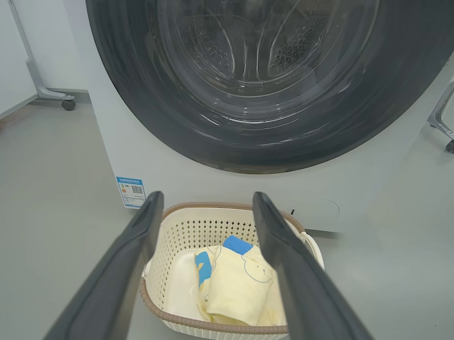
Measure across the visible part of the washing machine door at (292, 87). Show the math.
Physical size ≈ 44.4 cm
Edges: (114, 87), (428, 87)
Size in the image = 428 - 114 = 314 px
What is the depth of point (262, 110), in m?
0.412
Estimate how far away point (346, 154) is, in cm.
41.8
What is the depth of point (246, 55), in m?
0.376
